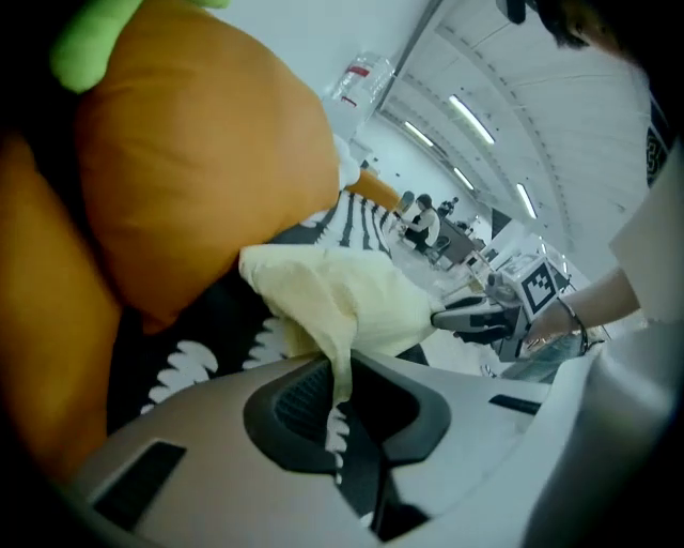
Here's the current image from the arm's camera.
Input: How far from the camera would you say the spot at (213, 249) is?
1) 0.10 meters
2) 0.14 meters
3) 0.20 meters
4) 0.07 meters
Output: 2)
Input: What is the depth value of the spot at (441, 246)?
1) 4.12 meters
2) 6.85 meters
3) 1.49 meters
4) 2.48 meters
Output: 4)
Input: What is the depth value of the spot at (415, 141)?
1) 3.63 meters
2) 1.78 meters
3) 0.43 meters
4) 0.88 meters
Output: 1)
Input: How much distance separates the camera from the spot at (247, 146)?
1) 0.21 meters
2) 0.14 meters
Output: 2)
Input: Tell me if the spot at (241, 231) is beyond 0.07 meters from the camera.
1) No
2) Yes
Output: 2)
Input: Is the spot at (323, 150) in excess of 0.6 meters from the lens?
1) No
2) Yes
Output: 1)
